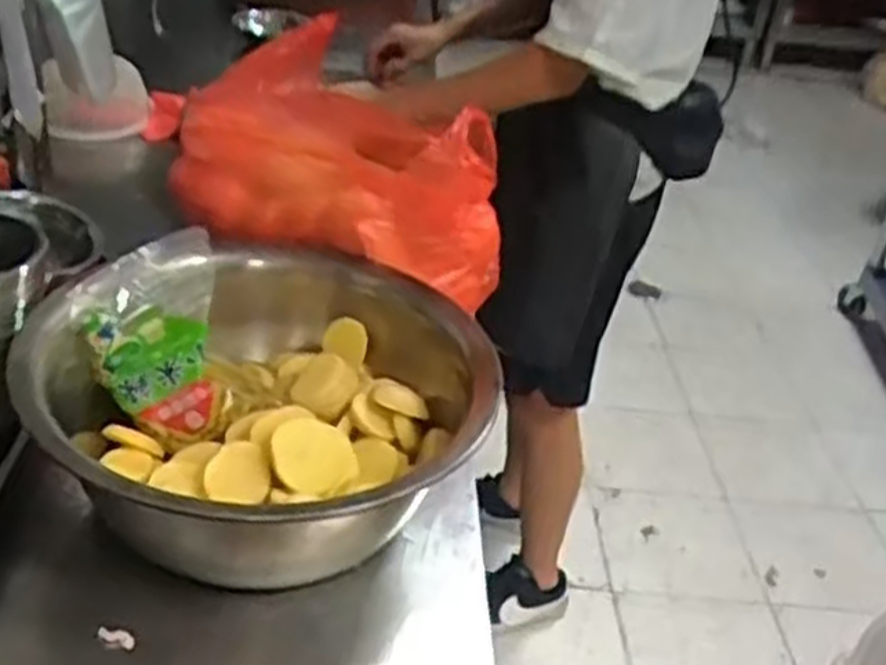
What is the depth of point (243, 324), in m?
0.831
